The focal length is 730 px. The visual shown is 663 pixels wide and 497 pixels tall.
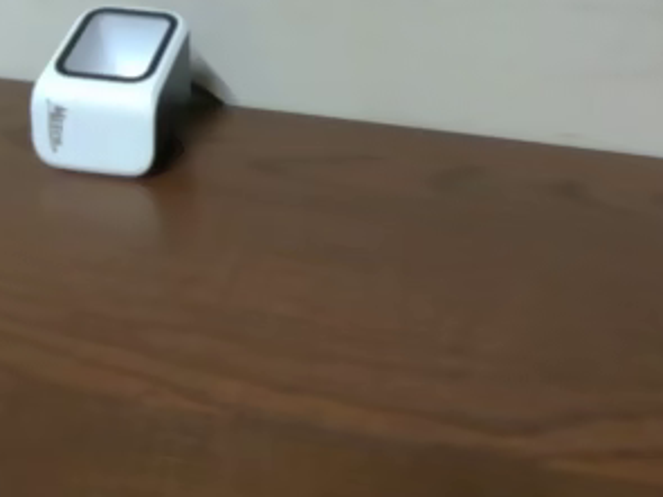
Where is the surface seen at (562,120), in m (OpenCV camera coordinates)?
(0.190, -0.105, 0.590)

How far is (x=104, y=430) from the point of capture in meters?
0.32

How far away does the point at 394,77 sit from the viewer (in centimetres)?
59.1

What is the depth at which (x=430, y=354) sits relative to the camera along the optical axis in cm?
37.5

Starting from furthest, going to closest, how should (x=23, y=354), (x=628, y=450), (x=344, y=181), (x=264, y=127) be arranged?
(x=264, y=127) > (x=344, y=181) > (x=23, y=354) > (x=628, y=450)

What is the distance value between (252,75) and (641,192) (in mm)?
324

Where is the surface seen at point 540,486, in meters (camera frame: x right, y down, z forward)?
(0.088, 0.100, 0.309)

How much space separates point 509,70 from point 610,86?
0.08m

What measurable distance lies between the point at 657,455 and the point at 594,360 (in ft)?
0.20

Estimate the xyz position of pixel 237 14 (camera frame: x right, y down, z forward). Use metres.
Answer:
(-0.076, -0.190, 0.583)

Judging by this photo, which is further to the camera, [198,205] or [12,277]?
[198,205]

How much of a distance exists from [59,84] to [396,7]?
0.26m

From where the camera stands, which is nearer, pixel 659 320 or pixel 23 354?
pixel 23 354

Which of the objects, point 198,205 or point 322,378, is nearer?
point 322,378

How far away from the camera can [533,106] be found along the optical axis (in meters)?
0.59

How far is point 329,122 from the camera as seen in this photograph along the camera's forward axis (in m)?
0.61

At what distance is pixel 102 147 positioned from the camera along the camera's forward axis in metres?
0.49

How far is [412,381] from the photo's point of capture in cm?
35.7

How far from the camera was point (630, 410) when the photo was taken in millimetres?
350

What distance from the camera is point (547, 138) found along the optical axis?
0.60 metres

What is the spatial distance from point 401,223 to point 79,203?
20.9 cm

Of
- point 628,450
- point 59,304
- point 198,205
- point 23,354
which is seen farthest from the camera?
point 198,205

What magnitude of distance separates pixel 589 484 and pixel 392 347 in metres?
0.11
